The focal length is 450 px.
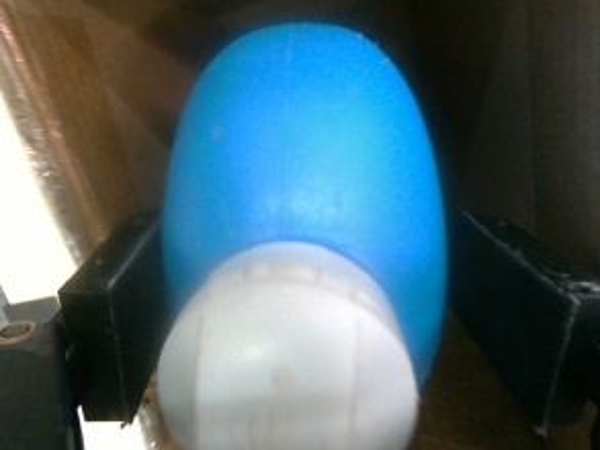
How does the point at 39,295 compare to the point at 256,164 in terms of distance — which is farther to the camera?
the point at 39,295

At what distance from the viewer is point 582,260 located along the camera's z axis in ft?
0.238

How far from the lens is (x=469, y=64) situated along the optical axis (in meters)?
0.132

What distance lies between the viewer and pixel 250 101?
7.8 centimetres

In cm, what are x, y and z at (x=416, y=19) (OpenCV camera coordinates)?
(4.9, -8.7, 19.1)

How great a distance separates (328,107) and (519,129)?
0.053 metres

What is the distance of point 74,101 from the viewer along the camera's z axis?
0.280 feet

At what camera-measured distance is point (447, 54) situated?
0.512 ft

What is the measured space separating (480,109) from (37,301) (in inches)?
12.00

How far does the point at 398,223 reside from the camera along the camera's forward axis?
0.073 metres

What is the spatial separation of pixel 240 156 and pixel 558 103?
59 mm

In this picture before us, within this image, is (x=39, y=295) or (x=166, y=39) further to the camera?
(x=39, y=295)

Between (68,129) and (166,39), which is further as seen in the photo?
(166,39)

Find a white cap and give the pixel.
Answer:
[287, 356]

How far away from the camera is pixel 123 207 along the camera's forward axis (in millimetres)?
79

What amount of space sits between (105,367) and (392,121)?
0.207 ft

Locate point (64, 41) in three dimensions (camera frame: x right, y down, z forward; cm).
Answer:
(-4.7, -3.7, 8.5)

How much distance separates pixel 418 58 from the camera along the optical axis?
197mm
